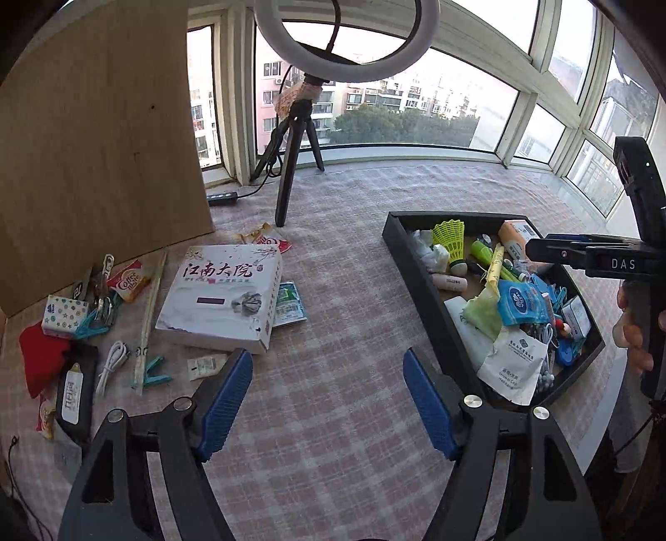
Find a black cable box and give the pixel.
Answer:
(223, 198)

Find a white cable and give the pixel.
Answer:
(113,360)

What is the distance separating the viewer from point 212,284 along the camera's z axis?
24.8cm

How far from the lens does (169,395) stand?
0.687 ft

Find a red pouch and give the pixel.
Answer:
(42, 358)

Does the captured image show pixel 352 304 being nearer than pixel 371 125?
Yes

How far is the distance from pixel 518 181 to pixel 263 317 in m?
0.906

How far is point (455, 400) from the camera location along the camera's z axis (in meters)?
0.074

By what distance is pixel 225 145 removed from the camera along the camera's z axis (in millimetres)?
375

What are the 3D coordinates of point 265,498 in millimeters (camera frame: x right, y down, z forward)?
(-58, 195, 165)

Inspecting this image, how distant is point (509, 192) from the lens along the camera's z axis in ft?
1.862

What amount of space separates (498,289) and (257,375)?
29.0 cm

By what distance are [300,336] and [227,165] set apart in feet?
1.128

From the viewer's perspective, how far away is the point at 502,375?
0.706ft

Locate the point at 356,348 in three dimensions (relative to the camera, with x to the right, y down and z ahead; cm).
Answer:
(2.9, 7.0, 26.7)

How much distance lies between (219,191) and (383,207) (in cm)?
29.3

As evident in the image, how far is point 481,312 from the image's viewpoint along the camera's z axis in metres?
0.265

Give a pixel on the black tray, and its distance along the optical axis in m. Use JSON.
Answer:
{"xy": [421, 287], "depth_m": 0.287}

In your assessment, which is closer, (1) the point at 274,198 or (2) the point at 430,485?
(2) the point at 430,485

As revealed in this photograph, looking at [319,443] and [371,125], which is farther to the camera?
[371,125]

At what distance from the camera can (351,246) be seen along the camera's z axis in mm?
357

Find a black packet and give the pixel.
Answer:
[77,395]

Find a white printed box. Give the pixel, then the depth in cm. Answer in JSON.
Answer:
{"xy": [221, 296], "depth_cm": 23.9}
